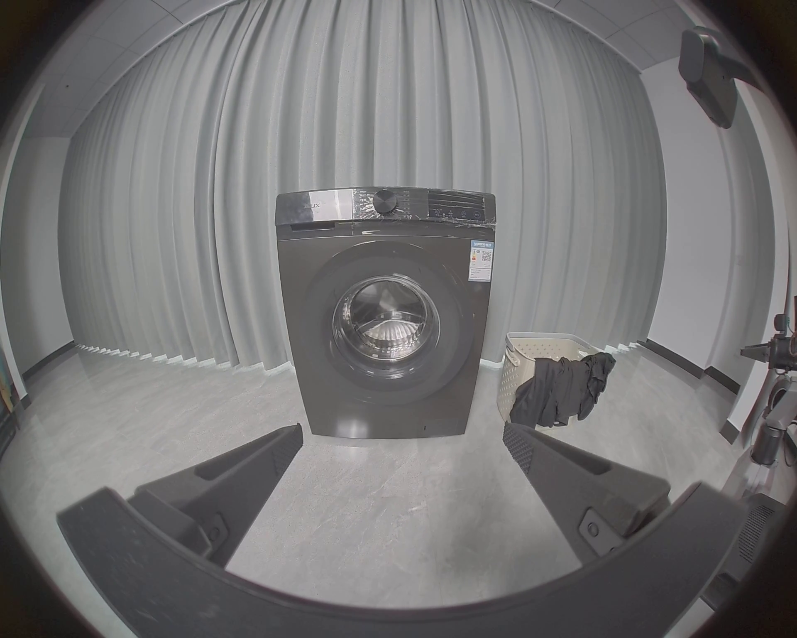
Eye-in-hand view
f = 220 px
Input: Can you tell how far the basket seen at x=516, y=364 is from the camera? Reply in plain English.
Output: The camera is 0.732 metres from the basket seen at x=516, y=364.
Input: Tell me if the machine seen at x=386, y=273 would slide into a 0.9 metres opening without touching the sides. True or false?
Output: True.
